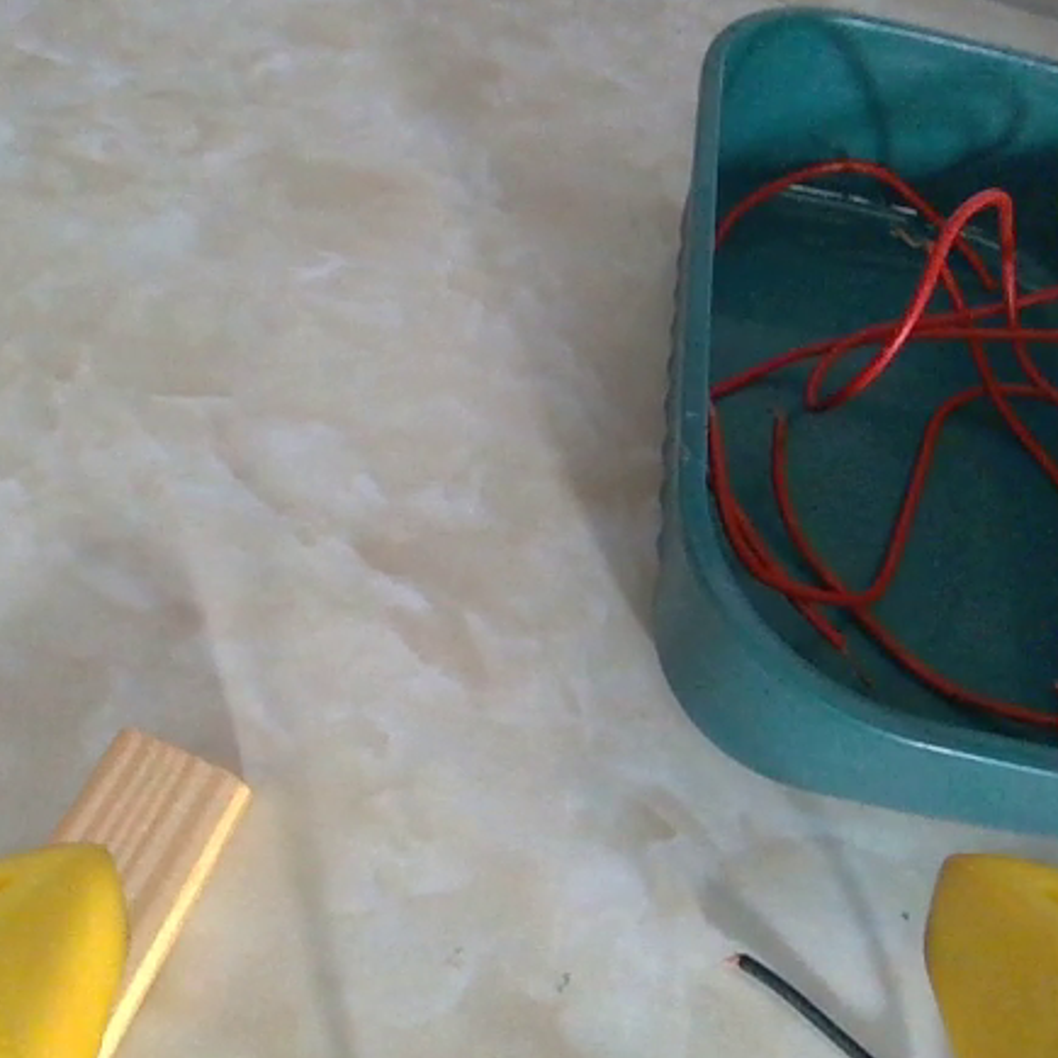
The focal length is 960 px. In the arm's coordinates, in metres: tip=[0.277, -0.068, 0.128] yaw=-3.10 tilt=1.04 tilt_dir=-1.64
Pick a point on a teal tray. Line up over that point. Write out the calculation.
Teal tray: pixel (730, 665)
Where the gripper would land: (410, 1031)
Error right in the picture: about 0.053 m
Error up in the picture: about 0.061 m
Picture right, in the arm's axes = (cos(yaw), sin(yaw)) = (cos(-3.10), sin(-3.10)) = (-0.999, -0.042)
Picture up, in the arm's axes = (-sin(yaw), cos(yaw)) = (0.042, -0.999)
Move = error right * picture right + error up * picture up = 0.053 * (-0.999, -0.042) + 0.061 * (0.042, -0.999) = (-0.050, -0.063) m
New position = tip + move = (0.277, -0.068) + (-0.050, -0.063) = (0.227, -0.131) m
Distance to move = sqrt((-0.050)^2 + (-0.063)^2) = 0.080 m
Already lined up (within 0.02 m)? 0.080 >= 0.02, so no
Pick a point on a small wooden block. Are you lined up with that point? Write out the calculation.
Small wooden block: pixel (159, 859)
Where the gripper would land: (410, 1031)
Error right in the picture: about -0.053 m
Error up in the picture: about 0.027 m
Picture right, in the arm's axes = (cos(yaw), sin(yaw)) = (cos(-3.10), sin(-3.10)) = (-0.999, -0.042)
Picture up, in the arm's axes = (-sin(yaw), cos(yaw)) = (0.042, -0.999)
Move = error right * picture right + error up * picture up = -0.053 * (-0.999, -0.042) + 0.027 * (0.042, -0.999) = (0.054, -0.025) m
New position = tip + move = (0.277, -0.068) + (0.054, -0.025) = (0.331, -0.093) m
Distance to move = sqrt(0.054^2 + (-0.025)^2) = 0.060 m
Lined up (within 0.02 m)? 0.060 >= 0.02, so no
